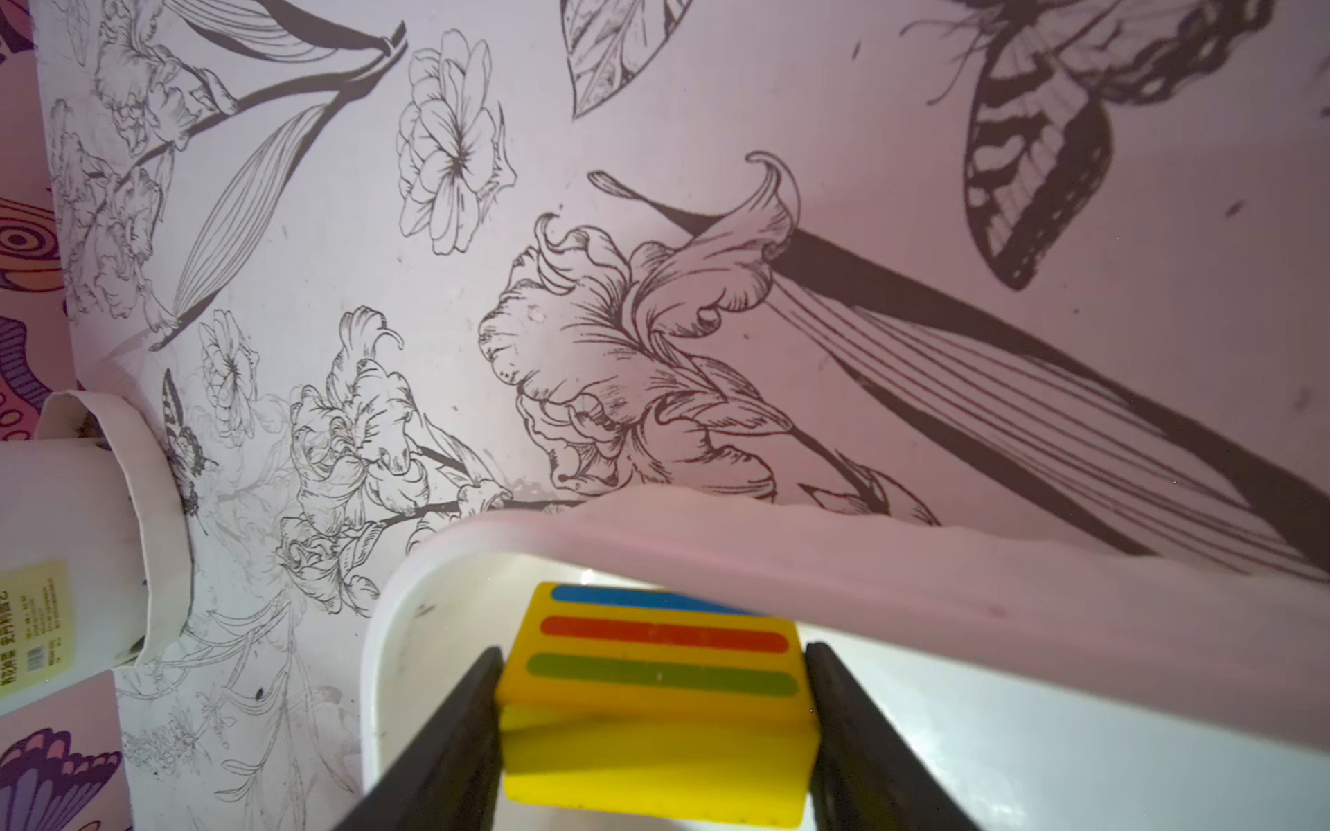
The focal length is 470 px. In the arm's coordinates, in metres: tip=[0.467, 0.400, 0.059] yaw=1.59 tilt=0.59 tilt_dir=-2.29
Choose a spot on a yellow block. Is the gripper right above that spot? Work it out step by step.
Yellow block: at (648, 762)
Spot straight below the gripper: (655, 674)
Gap right in the image ≈ 0.006 m
Gap up in the image ≈ -0.005 m
Image right, in the arm's axes = (cos(yaw), sin(yaw)) = (cos(1.59), sin(1.59)) = (-0.019, 1.000)
Image up, in the arm's axes = (-sin(yaw), cos(yaw)) = (-1.000, -0.019)
Move = gap right · image right + gap up · image up = 0.006 · (-0.019, 1.000) + (-0.005) · (-1.000, -0.019) = (0.005, 0.006) m
Target = tip + move = (0.467, 0.400) + (0.005, 0.006) = (0.472, 0.406) m
Length of the move = √(0.005² + 0.006²) = 0.008 m
Lined up (within 0.02 m)? 0.008 < 0.02, so yes
